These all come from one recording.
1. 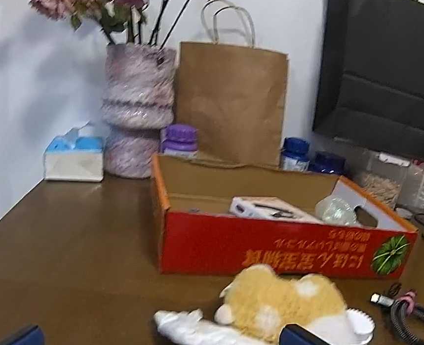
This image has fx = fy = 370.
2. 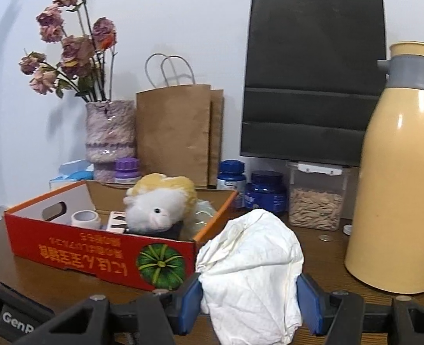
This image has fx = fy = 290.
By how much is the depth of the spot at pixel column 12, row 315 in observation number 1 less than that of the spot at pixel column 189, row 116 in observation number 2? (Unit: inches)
13.6 in
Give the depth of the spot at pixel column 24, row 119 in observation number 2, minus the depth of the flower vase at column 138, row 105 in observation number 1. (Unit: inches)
14.0 in
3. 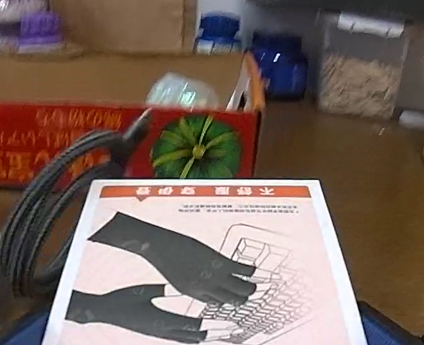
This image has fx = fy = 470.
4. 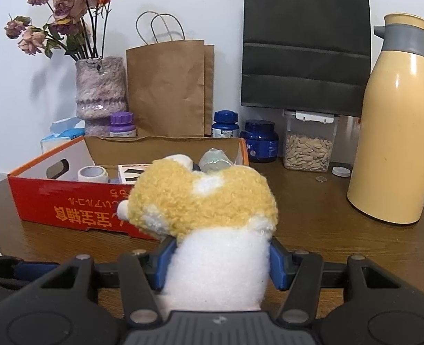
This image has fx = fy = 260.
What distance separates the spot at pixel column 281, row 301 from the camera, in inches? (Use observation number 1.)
Roughly 10.5 in
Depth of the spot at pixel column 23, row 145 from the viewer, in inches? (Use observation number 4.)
Roughly 31.8 in
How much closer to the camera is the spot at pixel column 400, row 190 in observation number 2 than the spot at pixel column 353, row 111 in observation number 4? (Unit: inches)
6.3 in
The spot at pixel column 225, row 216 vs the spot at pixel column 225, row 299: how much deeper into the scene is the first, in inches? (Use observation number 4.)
Roughly 1.2 in
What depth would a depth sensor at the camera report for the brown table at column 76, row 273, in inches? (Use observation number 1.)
Roughly 13.4 in
